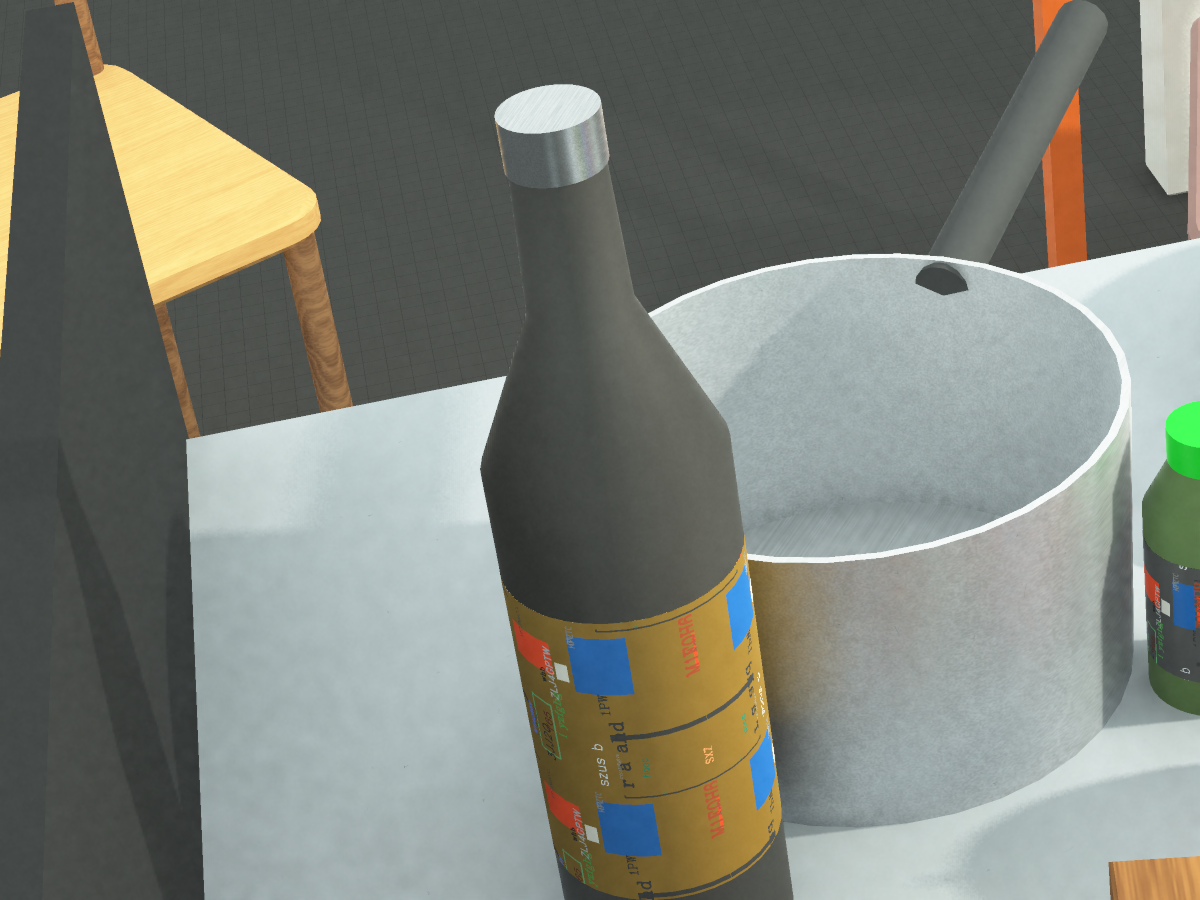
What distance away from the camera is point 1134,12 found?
335.5 centimetres

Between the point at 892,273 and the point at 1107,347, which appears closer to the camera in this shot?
the point at 1107,347

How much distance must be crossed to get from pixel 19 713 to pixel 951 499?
47.6 cm

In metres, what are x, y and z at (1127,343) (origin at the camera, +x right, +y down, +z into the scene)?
(0.227, -0.046, 1.189)

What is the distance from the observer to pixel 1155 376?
3.819ft

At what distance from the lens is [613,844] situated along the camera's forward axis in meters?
0.869

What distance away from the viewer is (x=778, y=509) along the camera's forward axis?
110.5 centimetres

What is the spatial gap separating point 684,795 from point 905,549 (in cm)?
10.9

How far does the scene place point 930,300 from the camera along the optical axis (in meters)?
1.051

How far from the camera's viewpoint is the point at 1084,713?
0.964m

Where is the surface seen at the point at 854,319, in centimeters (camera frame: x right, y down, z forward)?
(9.8, -5.0, 106.5)

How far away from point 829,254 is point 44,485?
219.5 centimetres

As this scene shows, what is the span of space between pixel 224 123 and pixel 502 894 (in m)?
2.604

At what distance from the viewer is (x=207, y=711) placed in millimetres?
1061

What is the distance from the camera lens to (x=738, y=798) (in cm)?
86.8

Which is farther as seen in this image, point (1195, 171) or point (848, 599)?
point (1195, 171)

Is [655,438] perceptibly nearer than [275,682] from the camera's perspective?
Yes
